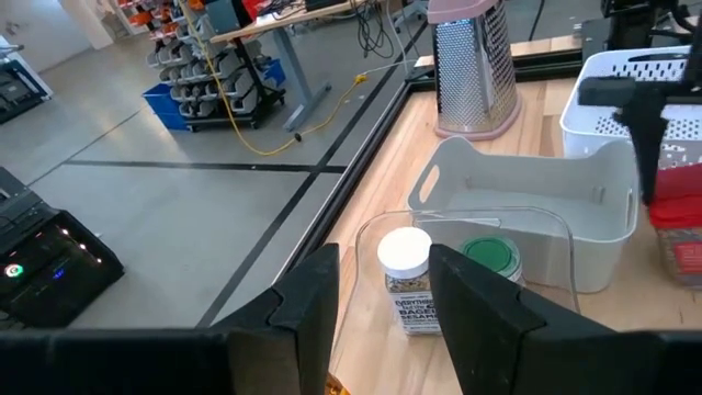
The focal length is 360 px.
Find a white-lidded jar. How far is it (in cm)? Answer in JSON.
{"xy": [406, 275], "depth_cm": 27.8}
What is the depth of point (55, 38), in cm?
540.3
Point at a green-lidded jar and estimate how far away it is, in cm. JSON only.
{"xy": [488, 255], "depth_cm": 28.3}
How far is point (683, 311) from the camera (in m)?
0.29
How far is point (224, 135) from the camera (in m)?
3.18
